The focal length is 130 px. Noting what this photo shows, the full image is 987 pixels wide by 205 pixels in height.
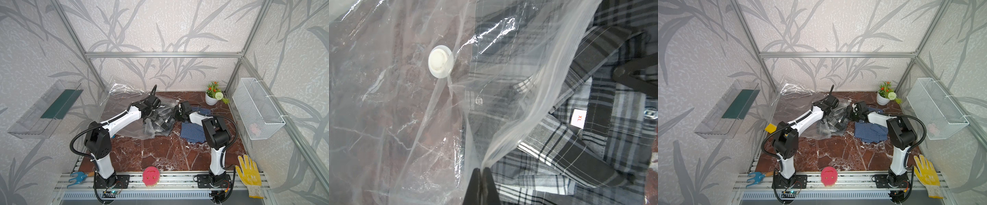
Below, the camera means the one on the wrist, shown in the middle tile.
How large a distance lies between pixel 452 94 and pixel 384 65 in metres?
0.168

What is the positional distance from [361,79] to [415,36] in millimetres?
156

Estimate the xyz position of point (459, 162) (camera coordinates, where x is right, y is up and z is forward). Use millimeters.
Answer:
(-60, -98, 226)

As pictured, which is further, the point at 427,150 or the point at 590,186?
the point at 427,150

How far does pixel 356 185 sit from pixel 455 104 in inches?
11.07

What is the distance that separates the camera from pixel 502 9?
201mm

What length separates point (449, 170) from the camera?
229mm

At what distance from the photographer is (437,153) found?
0.234 meters

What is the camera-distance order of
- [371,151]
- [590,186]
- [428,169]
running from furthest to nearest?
[371,151]
[428,169]
[590,186]

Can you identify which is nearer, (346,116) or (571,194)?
(571,194)

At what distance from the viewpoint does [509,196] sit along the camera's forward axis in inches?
7.92

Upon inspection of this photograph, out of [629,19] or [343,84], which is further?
[343,84]

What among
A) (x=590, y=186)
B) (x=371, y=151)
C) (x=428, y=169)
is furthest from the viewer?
(x=371, y=151)

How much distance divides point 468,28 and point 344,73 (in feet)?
1.012

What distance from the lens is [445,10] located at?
23.6cm

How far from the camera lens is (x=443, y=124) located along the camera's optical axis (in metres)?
0.234

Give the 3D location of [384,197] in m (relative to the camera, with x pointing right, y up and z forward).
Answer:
(-0.221, -0.179, 0.251)

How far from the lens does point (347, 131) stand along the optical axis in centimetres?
26.8

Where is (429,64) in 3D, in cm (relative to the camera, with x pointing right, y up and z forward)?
(-12.0, 6.8, 23.6)

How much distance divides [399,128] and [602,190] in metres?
0.334

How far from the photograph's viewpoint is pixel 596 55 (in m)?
0.167

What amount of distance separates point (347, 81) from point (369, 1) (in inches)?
6.86

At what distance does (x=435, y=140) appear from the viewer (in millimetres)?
235
